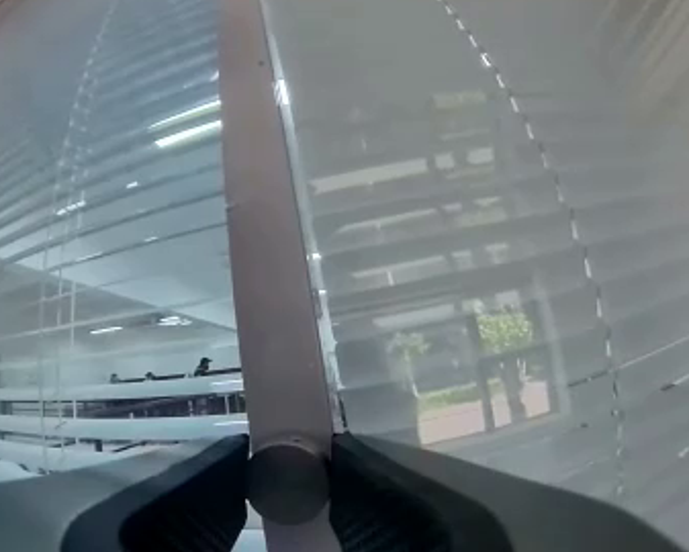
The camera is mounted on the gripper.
- pixel 317,483 depth (from camera) (cm): 9.6
- the small round knob seen at 287,477 depth (from camera) (cm): 9.5
- the post seen at 256,180 depth (from camera) (cm): 12.6
- pixel 234,232 depth (from camera) (cm): 12.1
- pixel 250,360 depth (from camera) (cm): 11.1
